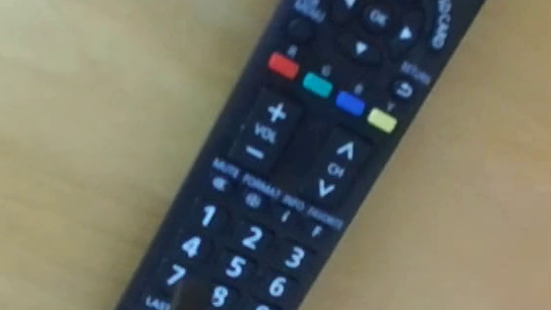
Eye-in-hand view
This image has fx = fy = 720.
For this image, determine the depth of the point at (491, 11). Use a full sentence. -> The depth at the point at (491, 11) is 22.9 cm.
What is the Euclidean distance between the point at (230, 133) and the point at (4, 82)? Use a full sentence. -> The direct distance between the point at (230, 133) and the point at (4, 82) works out to 7.0 cm.
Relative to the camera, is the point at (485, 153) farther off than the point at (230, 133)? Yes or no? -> yes
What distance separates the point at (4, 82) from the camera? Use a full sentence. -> The point at (4, 82) has a depth from the camera of 21.5 cm.
